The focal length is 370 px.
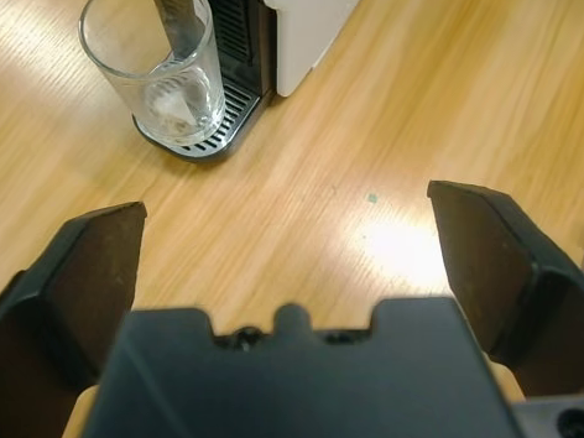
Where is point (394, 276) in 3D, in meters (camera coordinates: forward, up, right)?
(0.281, -0.044, 0.078)

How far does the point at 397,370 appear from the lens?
4.9cm

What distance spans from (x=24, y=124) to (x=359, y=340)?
350 mm

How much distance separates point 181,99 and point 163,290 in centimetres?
13.4

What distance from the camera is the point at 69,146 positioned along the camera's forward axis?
29.5 cm

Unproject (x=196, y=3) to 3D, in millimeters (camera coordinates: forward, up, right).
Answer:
(220, 128, -57)

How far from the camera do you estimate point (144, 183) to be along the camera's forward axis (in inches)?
11.40

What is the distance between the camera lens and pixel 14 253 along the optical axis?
266mm

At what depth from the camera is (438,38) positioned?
35.1 centimetres

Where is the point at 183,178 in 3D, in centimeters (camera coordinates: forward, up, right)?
(29.3, 3.2, -8.7)

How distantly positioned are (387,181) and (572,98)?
0.638 ft

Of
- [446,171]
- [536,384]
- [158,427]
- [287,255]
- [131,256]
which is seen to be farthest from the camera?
[446,171]

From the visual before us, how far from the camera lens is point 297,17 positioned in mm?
242

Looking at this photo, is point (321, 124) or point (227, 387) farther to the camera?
point (321, 124)

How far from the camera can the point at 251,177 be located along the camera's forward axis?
297 millimetres

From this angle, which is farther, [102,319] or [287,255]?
[287,255]

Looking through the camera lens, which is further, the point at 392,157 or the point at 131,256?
the point at 392,157

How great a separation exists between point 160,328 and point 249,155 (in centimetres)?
25.8

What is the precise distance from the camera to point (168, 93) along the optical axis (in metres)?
0.219

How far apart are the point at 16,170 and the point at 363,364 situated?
1.095 feet

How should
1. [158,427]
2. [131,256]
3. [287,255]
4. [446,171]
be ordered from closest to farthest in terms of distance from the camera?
[158,427] < [131,256] < [287,255] < [446,171]

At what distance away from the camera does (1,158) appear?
11.33 inches

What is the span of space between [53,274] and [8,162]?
28.1 centimetres
